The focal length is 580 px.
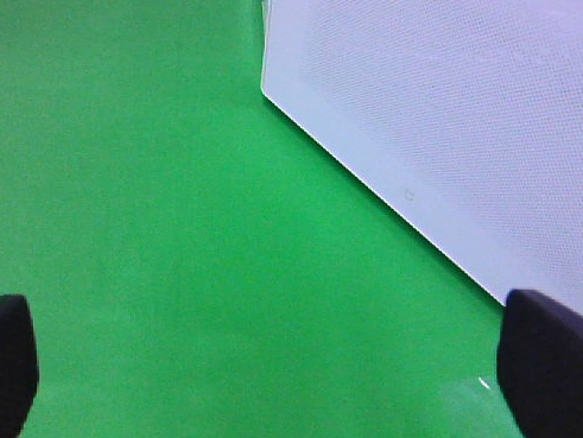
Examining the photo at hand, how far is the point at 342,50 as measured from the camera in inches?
16.35

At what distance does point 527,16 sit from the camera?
30.0 centimetres

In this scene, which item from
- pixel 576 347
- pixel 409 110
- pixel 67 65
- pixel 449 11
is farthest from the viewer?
pixel 67 65

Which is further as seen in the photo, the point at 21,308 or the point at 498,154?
the point at 498,154

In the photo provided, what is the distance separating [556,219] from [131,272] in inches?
10.66

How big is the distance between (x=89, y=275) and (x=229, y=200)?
117 mm

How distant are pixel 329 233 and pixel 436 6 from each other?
0.177m

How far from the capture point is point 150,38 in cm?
56.4

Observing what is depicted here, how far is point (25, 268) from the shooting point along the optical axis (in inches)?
15.60

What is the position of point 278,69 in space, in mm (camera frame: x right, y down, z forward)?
(-11, -126, 485)

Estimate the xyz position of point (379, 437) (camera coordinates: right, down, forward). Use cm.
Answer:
(5.1, 12.6, 35.4)

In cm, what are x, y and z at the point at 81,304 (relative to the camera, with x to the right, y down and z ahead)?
(-13.8, 5.6, 38.5)

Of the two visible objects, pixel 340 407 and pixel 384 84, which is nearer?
pixel 340 407

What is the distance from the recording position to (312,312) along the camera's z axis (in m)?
0.398

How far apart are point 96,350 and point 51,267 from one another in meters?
0.072

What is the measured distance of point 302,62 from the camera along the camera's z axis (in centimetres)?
45.6

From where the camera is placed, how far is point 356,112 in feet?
1.427

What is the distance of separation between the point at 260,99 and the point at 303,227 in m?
0.147

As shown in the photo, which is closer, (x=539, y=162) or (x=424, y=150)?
(x=539, y=162)

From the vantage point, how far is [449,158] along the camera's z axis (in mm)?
387

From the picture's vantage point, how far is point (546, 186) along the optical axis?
34.0 centimetres

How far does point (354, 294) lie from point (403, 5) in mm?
193

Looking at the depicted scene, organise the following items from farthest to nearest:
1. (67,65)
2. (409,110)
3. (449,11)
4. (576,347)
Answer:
1. (67,65)
2. (409,110)
3. (449,11)
4. (576,347)
